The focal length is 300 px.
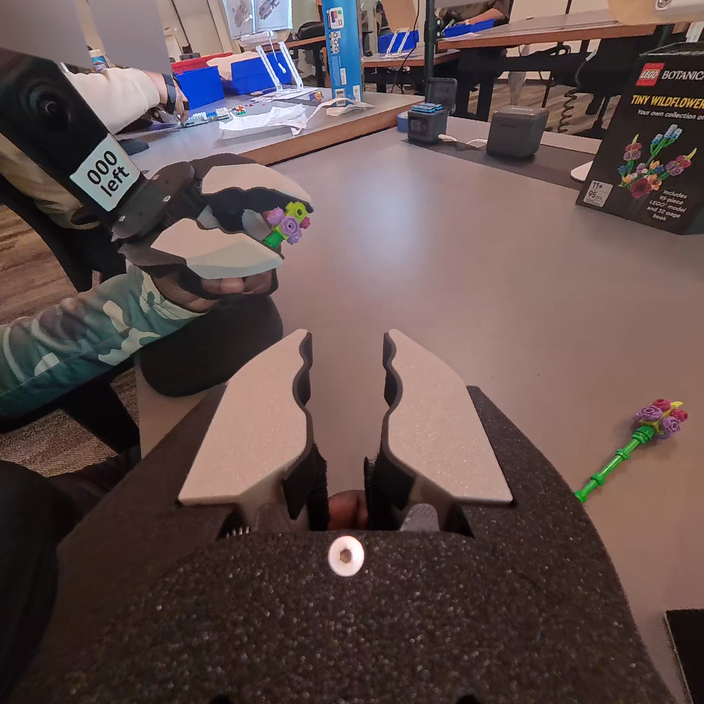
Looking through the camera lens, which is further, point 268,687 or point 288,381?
point 288,381

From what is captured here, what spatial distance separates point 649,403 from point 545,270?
0.506ft

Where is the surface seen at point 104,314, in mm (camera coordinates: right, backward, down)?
(-223, -266, -34)

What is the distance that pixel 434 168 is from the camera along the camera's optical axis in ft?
1.681

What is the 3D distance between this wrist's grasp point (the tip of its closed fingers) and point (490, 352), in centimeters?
14.4

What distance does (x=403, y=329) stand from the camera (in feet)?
0.865

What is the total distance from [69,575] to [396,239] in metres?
0.406

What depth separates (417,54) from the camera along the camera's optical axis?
2.068 m

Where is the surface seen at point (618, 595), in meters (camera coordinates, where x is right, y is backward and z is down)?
(0.045, -0.050, 0.041)

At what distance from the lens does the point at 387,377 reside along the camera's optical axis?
10.5cm

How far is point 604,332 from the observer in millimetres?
233

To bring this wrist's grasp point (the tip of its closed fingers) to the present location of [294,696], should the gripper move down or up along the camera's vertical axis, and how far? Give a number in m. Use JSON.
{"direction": "down", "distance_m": 0.051}

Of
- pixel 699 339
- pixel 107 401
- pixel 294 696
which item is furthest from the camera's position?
pixel 107 401

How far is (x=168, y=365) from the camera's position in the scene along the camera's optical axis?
0.256 meters

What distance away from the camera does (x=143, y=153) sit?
722mm

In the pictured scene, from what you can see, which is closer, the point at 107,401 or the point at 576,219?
the point at 576,219

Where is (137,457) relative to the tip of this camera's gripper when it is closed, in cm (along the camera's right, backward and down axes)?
(-24.9, -20.1, 13.1)

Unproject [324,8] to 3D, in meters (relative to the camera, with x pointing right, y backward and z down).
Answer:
(-0.059, -0.633, -0.736)

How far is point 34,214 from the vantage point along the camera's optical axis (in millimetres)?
748

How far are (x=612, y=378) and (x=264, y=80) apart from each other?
67.06 inches

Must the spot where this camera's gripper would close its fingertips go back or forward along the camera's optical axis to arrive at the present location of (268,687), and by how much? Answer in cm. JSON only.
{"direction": "back", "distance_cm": 10.7}

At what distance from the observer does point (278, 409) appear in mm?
84

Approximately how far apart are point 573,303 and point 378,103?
0.795 meters

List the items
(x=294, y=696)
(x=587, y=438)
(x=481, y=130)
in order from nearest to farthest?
(x=294, y=696)
(x=587, y=438)
(x=481, y=130)

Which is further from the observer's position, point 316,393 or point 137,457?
point 137,457

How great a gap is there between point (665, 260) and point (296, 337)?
36.8 cm

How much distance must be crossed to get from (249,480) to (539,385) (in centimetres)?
21.3
